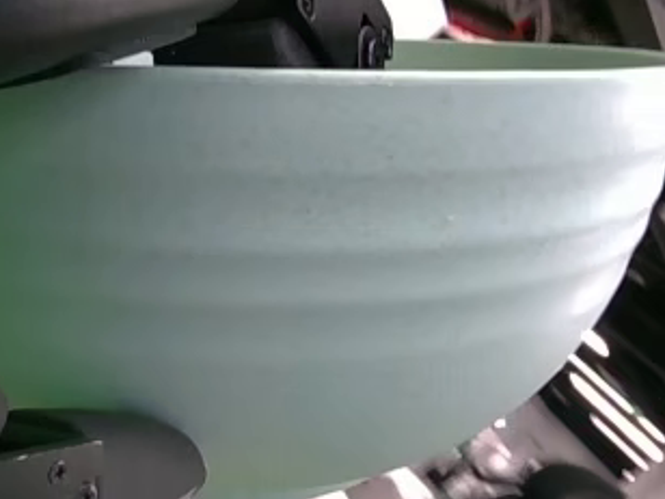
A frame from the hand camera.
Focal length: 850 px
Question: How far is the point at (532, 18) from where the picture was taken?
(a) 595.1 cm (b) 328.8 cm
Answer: a

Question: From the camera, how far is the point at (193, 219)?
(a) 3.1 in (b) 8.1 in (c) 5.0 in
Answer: c

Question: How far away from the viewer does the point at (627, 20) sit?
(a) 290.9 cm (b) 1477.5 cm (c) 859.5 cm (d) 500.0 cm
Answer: d

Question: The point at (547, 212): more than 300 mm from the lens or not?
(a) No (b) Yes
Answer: a

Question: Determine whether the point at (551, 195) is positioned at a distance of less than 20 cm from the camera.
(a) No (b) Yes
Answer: b

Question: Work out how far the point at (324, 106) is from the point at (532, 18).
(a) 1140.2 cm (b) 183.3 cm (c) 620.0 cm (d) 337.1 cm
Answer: c

